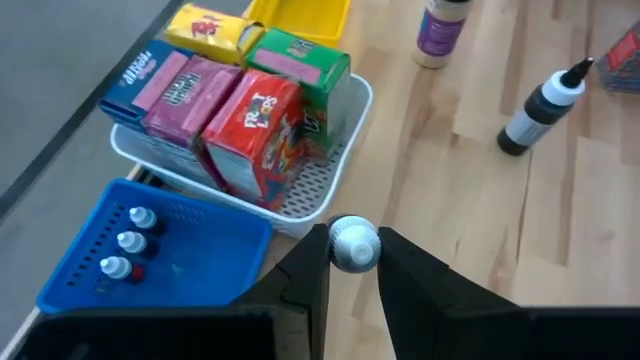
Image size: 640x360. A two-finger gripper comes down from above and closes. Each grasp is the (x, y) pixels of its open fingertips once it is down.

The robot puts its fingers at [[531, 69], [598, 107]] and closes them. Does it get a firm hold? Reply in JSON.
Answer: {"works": true}

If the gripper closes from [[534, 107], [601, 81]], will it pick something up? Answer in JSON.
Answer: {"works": true}

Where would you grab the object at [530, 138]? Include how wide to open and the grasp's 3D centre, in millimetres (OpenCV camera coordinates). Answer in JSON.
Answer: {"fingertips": [[534, 72], [592, 106]], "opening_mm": 53, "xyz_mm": [205, -80, 274]}

